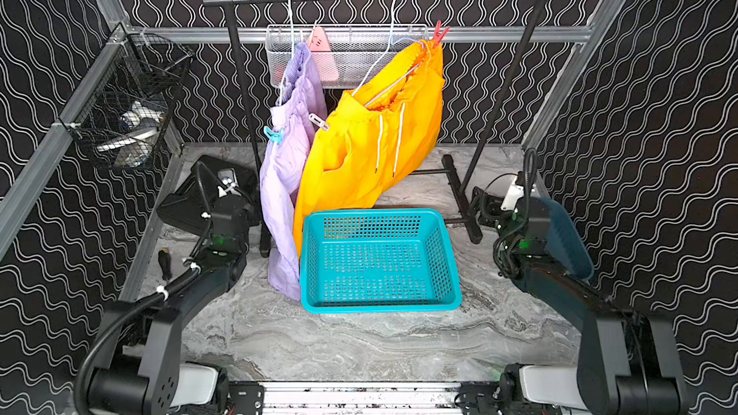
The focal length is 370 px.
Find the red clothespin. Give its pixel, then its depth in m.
(439, 36), 0.793 m
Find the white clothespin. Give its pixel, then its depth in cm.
(314, 118), 63.4 cm
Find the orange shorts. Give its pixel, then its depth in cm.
(376, 138), 80.6 cm
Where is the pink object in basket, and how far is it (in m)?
(323, 59), 0.879 m
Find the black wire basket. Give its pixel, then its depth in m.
(120, 123), 0.860 m
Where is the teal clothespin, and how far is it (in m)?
(273, 135), 0.576 m
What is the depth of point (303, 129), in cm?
69.8
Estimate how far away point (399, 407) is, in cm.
77.3
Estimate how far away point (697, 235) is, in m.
0.67
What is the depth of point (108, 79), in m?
0.84
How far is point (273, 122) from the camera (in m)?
0.60
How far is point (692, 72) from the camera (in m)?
0.68
